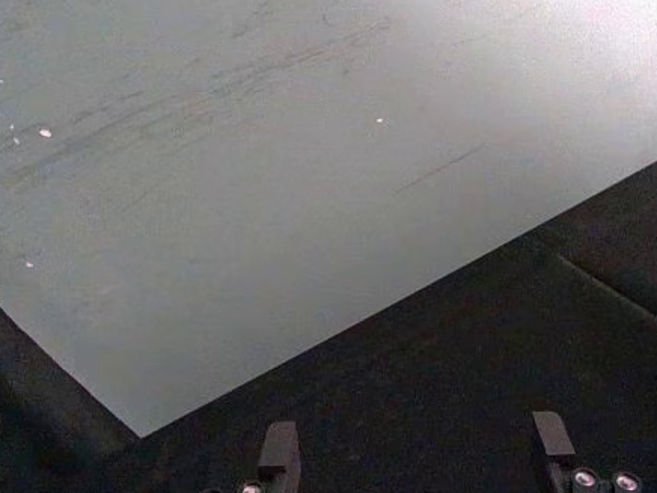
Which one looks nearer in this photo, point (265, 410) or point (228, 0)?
point (265, 410)

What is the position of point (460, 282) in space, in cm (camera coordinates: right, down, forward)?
(9.3, 2.5, 41.4)

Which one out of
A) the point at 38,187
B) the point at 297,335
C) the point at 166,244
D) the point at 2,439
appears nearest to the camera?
the point at 2,439

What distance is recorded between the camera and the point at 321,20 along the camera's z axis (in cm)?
62.4

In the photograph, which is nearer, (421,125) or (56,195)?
(56,195)

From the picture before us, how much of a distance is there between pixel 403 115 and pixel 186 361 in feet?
1.272

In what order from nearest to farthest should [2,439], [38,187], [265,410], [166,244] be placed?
[265,410], [2,439], [38,187], [166,244]

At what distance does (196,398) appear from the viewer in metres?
0.758

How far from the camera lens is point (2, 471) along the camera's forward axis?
59.2cm

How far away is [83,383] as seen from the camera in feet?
2.353

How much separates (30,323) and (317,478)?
18.51 inches

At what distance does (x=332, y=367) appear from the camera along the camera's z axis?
0.401 metres

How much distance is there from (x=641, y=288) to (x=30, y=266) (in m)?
0.588

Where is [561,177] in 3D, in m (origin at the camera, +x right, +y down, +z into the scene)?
(0.312, -0.092, 0.764)

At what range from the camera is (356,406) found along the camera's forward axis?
0.360m

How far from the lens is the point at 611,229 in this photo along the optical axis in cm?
38.7

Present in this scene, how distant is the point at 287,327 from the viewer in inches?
29.54

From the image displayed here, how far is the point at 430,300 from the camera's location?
41.3cm

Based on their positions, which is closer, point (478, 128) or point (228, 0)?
point (228, 0)

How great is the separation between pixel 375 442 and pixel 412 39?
0.473 meters

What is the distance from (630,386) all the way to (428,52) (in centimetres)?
47.7

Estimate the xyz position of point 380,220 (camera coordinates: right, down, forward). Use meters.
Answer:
(0.064, -0.032, 0.725)

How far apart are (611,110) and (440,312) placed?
0.513 meters
